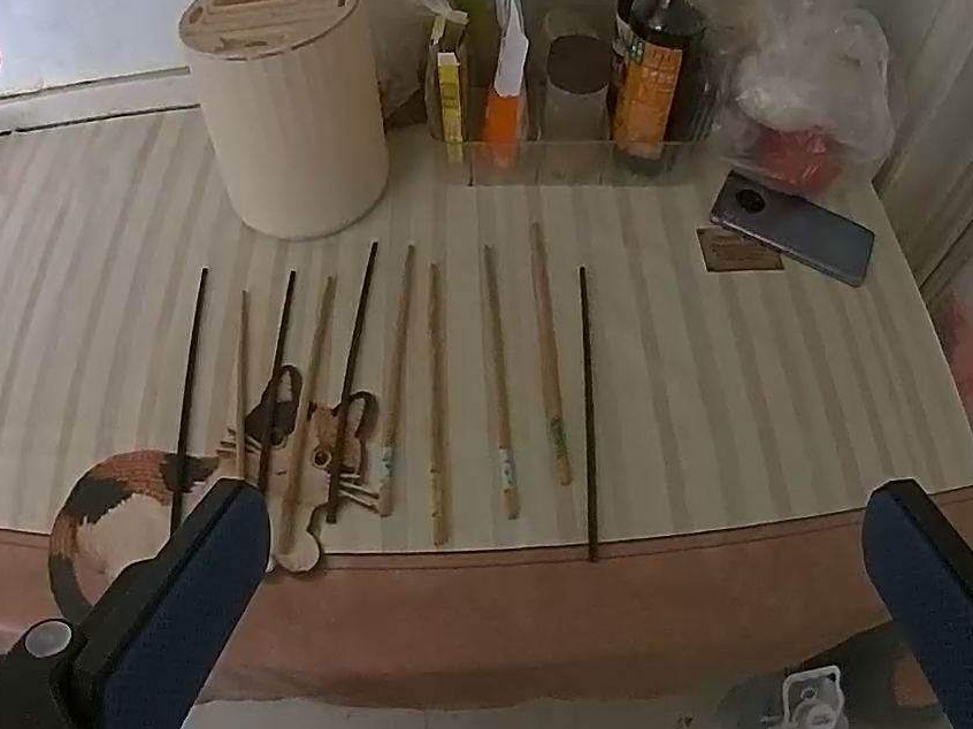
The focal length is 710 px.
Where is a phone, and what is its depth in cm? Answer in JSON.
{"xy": [824, 240], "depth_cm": 56.8}
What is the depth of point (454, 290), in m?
0.52
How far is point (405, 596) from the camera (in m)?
0.41
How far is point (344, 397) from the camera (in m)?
0.47
